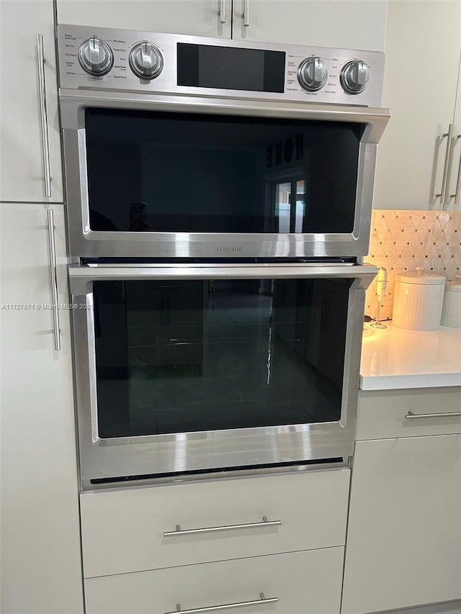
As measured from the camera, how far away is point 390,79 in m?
1.38

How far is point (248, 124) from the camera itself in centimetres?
104

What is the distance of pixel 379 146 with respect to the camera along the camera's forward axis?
4.71ft

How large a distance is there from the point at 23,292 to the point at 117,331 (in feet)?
0.77

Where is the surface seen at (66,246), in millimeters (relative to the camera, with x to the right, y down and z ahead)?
(-386, -142, 1036)

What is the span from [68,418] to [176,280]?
0.45 metres

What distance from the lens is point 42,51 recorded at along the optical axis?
0.94 meters

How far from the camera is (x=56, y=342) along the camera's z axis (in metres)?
1.07

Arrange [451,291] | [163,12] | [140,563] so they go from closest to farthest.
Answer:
[163,12]
[140,563]
[451,291]

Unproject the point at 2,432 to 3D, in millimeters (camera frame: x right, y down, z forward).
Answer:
(-565, 312, 1092)

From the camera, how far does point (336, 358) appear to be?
1.21 meters

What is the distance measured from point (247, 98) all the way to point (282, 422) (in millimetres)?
838

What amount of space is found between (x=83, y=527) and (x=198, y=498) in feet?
1.03

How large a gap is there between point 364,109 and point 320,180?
0.18m

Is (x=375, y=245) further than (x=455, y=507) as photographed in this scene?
Yes

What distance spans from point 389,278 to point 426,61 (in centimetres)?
81

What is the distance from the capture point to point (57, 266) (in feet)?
3.40

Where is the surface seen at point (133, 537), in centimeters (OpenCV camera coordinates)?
(-26, 63, 120)

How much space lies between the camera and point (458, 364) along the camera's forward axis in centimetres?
132

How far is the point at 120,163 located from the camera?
1.00 m

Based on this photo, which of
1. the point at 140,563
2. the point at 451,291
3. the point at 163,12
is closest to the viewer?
the point at 163,12

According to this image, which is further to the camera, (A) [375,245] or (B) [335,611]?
(A) [375,245]

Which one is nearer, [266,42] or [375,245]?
[266,42]
